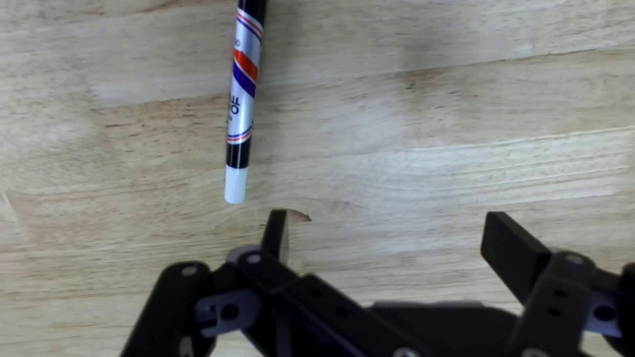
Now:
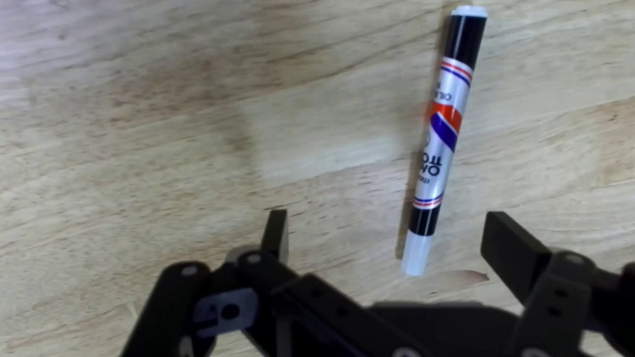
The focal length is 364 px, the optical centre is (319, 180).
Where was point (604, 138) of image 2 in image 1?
[404, 105]
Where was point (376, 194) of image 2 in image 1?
[200, 127]
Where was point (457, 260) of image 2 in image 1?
[281, 198]
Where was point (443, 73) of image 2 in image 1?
[237, 23]
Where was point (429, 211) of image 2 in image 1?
[239, 146]
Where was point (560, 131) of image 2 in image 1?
[361, 92]
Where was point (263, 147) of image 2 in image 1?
[96, 69]
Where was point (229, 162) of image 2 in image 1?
[69, 79]
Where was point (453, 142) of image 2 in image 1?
[251, 87]
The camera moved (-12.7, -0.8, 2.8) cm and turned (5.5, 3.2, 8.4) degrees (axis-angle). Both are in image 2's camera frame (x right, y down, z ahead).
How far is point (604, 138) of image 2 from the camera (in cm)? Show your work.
Same point in image 1: (404, 105)
Lens distortion: small
Corrected for the turn = (404, 105) rotated by (-5.5, -3.2, -8.4) degrees = (373, 132)
Disparity in x = 373 - 604 = -231 px
Pixels from centre = 373 - 319 = 54 px
Depth = (focal length * move right - pixels from centre * move ahead) / disparity = (364 * (-12.7) - 54 * 2.8) / (-231) = (-4622.8 - 151.2) / (-231) = -4774 / (-231) = 20.7 cm
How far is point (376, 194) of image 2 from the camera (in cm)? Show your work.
Same point in image 1: (200, 127)
Lens distortion: small
Corrected for the turn = (200, 127) rotated by (-5.5, -3.2, -8.4) degrees = (174, 181)
Disparity in x = 174 - 376 = -202 px
Pixels from centre = 174 - 319 = -145 px
Depth = (focal length * move right - pixels from centre * move ahead) / disparity = (364 * (-12.7) - (-145) * 2.8) / (-202) = (-4622.8 - (-406)) / (-202) = -4216.8 / (-202) = 20.9 cm
